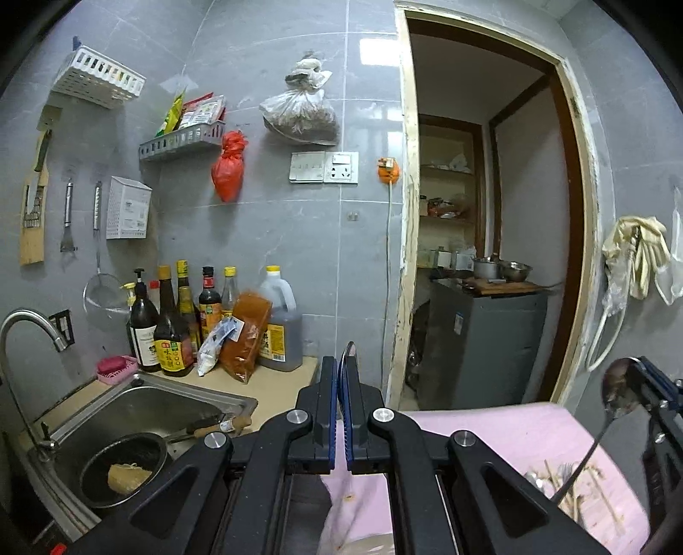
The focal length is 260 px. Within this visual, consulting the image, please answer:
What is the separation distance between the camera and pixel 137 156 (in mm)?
512

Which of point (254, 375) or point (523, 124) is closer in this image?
point (254, 375)

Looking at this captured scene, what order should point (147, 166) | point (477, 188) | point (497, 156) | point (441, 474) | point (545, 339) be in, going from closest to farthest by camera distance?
point (441, 474) < point (147, 166) < point (545, 339) < point (497, 156) < point (477, 188)

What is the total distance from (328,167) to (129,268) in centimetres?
60.4

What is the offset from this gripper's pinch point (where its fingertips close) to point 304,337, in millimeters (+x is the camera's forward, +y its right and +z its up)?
(572, -90, -73)

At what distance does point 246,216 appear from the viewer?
645mm

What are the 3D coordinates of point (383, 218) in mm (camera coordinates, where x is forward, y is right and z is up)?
(623, 113, 196)

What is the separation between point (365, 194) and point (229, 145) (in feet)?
1.228

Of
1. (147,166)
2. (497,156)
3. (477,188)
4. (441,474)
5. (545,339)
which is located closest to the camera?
(441,474)

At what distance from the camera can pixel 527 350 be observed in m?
1.043

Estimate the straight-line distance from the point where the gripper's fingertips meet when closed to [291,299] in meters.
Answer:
0.491

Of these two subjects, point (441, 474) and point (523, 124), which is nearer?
point (441, 474)

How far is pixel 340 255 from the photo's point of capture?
650mm

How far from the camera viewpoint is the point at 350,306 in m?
0.676

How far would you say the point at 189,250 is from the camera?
0.677m

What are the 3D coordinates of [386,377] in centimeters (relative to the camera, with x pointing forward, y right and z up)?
(71.7, 14.1, -22.6)

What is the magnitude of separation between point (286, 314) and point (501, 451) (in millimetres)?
536

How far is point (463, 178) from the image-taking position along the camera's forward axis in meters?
1.751

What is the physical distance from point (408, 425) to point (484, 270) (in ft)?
4.703

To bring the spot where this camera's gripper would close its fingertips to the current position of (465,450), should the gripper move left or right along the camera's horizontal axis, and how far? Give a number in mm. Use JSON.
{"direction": "right", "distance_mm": 36}

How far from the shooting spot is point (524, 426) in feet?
1.216

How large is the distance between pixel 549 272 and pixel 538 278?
10.6cm

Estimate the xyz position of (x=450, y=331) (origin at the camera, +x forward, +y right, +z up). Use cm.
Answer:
(121.5, 55.9, -16.7)

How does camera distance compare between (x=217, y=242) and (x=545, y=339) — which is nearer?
(x=217, y=242)

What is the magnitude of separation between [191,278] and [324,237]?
1.350ft

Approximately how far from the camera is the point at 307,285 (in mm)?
672

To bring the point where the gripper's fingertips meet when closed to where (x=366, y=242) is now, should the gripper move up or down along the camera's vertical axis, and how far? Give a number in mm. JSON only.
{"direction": "up", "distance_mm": 172}
